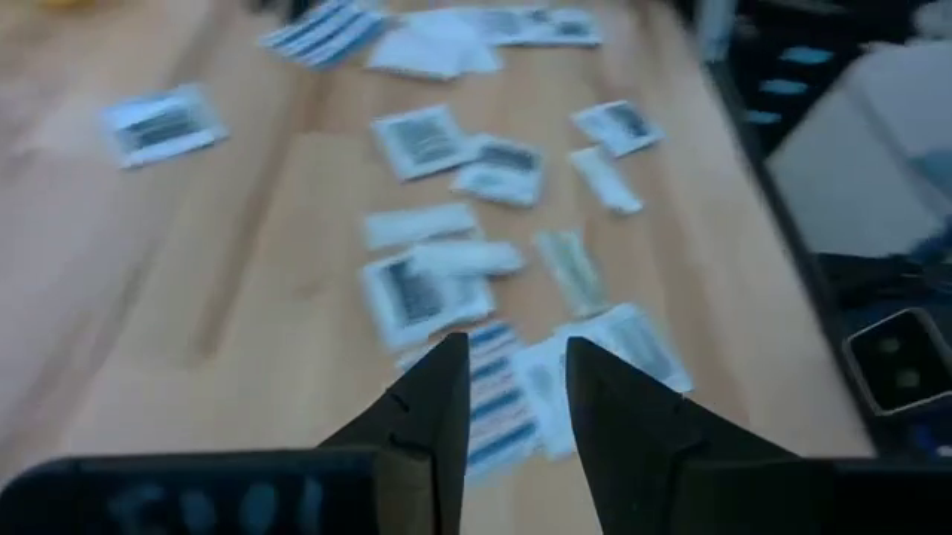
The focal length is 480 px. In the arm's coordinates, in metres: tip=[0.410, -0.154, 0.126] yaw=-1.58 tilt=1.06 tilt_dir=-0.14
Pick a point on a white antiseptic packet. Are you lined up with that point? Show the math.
White antiseptic packet: pixel (421, 138)
Going straight down, the gripper lands at: (445, 492)
Error right in the picture ≈ -0.028 m
Error up in the picture ≈ 0.207 m
Picture right, in the arm's axes = (cos(yaw), sin(yaw)) = (cos(-1.58), sin(-1.58)) = (-0.009, -1.000)
Picture up, in the arm's axes = (-sin(yaw), cos(yaw)) = (1.000, -0.009)
Move = error right * picture right + error up * picture up = -0.028 * (-0.009, -1.000) + 0.207 * (1.000, -0.009) = (0.207, 0.026) m
New position = tip + move = (0.410, -0.154) + (0.207, 0.026) = (0.617, -0.128) m
Length of the move = sqrt(0.207^2 + 0.026^2) = 0.209 m
Lined up (within 0.02 m)? 0.209 >= 0.02, so no
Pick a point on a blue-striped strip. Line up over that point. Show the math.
Blue-striped strip: pixel (524, 431)
Going straight down, the gripper lands at: (445, 492)
Error right in the picture ≈ 0.034 m
Error up in the picture ≈ 0.026 m
Picture right, in the arm's axes = (cos(yaw), sin(yaw)) = (cos(-1.58), sin(-1.58)) = (-0.009, -1.000)
Picture up, in the arm's axes = (-sin(yaw), cos(yaw)) = (1.000, -0.009)
Move = error right * picture right + error up * picture up = 0.034 * (-0.009, -1.000) + 0.026 * (1.000, -0.009) = (0.026, -0.034) m
New position = tip + move = (0.410, -0.154) + (0.026, -0.034) = (0.436, -0.188) m
Length of the move = sqrt(0.026^2 + (-0.034)^2) = 0.043 m
Already lined up (within 0.02 m)? 0.043 >= 0.02, so no
